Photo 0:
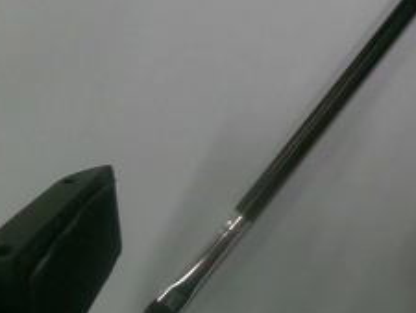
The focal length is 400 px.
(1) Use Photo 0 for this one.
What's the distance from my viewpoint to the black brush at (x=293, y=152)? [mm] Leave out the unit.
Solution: 138
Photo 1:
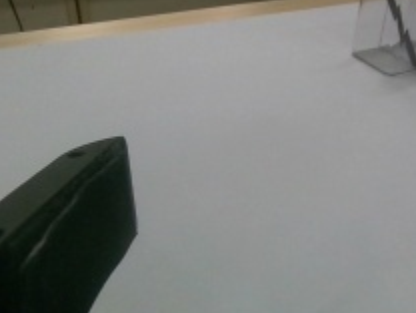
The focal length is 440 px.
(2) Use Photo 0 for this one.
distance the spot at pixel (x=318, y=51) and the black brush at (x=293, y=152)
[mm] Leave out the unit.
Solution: 39
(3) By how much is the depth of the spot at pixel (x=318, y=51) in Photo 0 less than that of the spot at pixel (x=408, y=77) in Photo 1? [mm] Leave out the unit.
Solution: 237
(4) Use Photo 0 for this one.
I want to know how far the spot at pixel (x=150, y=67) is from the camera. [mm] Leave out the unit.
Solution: 152
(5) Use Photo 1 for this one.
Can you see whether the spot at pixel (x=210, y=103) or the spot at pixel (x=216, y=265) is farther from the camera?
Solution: spot at pixel (x=210, y=103)
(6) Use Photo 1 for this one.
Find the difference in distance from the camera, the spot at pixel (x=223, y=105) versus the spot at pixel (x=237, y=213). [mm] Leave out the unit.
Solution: 92
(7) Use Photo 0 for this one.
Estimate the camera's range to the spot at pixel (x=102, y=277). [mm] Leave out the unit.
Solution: 90
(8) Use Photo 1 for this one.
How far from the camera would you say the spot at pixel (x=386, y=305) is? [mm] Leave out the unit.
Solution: 193
